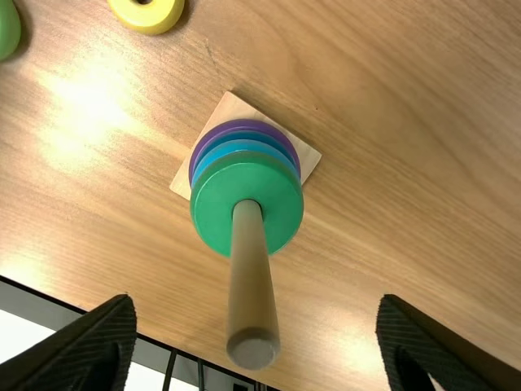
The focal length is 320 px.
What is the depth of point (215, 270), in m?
0.28
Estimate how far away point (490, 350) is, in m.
0.34
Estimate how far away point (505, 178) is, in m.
0.27
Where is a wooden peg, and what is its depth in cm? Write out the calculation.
Position in the image: (251, 301)
Edge pixels: (229, 285), (272, 285)
Apparent size = 272 - 229 = 43 px
Physical size ≈ 1.3 cm
Depth = focal length * physical size / apparent size = 320 * 1.3 / 43 = 9.7 cm
